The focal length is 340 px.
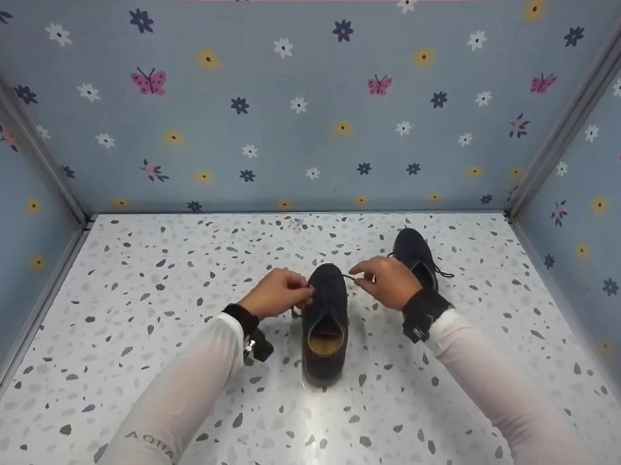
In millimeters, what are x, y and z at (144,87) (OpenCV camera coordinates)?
(-329, -290, 710)

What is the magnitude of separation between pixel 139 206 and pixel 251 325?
0.565 metres

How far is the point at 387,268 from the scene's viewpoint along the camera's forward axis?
57.7cm

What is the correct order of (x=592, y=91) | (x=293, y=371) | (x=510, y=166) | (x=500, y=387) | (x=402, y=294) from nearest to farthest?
1. (x=500, y=387)
2. (x=402, y=294)
3. (x=293, y=371)
4. (x=592, y=91)
5. (x=510, y=166)

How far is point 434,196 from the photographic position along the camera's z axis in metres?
0.953

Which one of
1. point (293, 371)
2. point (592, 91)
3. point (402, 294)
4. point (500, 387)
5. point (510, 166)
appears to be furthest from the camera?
point (510, 166)

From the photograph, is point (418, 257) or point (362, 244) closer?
point (418, 257)

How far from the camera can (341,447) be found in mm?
555

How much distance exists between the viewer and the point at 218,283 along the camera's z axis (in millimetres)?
775

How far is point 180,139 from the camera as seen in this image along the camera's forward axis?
2.614ft

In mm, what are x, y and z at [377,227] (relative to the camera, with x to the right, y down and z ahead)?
(180, -13, 903)

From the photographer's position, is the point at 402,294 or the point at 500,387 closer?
the point at 500,387

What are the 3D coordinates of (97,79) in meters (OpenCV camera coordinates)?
(-0.412, -0.299, 0.701)

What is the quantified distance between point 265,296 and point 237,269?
24.8 centimetres

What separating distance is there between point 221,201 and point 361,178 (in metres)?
0.377

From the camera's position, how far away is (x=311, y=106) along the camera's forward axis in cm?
74.9

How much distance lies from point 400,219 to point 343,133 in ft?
0.956

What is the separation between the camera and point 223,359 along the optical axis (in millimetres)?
486

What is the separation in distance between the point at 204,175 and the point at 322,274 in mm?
388

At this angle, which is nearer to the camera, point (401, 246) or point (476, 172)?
point (401, 246)

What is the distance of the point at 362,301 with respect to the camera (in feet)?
2.452

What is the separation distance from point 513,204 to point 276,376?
0.822 m

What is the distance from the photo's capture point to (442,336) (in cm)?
49.5
